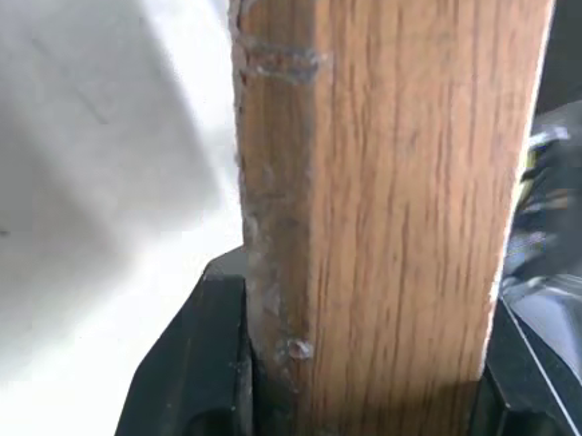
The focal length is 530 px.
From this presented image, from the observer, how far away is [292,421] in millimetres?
64

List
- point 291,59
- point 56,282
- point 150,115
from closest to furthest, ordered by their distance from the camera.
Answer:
point 291,59
point 56,282
point 150,115

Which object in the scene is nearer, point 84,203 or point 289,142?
point 289,142

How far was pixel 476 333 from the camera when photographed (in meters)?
0.060

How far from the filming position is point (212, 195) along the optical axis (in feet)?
0.691

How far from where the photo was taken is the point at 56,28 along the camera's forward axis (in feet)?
0.555

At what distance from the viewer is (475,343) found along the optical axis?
60 millimetres

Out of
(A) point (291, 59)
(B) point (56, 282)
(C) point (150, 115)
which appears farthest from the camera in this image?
(C) point (150, 115)

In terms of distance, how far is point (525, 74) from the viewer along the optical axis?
53 millimetres

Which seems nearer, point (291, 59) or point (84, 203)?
point (291, 59)

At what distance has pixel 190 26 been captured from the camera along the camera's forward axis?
22.7 centimetres

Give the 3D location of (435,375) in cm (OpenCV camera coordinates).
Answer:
(1.7, 1.8, 6.1)

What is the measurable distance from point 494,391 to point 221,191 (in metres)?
0.167

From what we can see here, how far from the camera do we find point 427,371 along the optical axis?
60mm

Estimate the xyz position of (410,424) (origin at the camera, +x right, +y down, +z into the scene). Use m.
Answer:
(0.014, 0.025, 0.063)

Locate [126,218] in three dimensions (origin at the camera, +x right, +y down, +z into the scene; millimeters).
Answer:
(-54, 0, 173)

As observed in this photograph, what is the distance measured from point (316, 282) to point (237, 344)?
0.016 metres

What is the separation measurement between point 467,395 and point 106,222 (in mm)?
132

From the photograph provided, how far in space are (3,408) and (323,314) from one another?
10.5cm

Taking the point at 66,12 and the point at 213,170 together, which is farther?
the point at 213,170

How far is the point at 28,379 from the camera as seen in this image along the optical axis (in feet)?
0.431

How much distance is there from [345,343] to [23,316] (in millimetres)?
108
